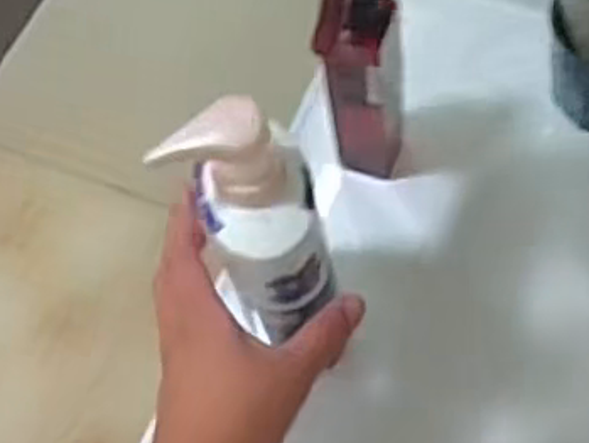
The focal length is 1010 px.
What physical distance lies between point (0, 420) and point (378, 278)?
3.055 ft

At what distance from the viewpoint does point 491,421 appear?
0.848m

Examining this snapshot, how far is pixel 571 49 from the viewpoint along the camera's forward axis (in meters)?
0.673

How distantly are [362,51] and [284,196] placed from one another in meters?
0.152

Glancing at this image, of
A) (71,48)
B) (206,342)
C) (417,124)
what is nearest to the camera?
(206,342)

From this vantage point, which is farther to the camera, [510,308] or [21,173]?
[21,173]

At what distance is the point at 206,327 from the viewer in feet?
1.623

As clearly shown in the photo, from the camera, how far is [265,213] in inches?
19.51

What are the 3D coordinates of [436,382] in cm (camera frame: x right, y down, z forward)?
(12.1, 13.7, 85.0)

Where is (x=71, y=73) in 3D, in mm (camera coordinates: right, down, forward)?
(-327, -216, 1532)

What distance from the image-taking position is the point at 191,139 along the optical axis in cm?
46.0

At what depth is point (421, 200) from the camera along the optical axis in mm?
732

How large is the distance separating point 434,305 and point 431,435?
0.112 m

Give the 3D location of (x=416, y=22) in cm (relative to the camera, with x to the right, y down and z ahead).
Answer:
(9.8, -15.8, 81.5)

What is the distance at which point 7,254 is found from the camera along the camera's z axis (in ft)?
5.172

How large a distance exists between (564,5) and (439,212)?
6.56 inches

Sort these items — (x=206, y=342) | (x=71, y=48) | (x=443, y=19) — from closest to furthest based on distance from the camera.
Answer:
(x=206, y=342), (x=443, y=19), (x=71, y=48)

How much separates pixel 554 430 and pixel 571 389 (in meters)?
0.038

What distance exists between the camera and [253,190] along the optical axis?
1.606 ft

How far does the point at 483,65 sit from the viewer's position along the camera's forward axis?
805 mm

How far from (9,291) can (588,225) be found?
1.022 metres

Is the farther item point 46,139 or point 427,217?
point 46,139

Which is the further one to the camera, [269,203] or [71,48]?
[71,48]
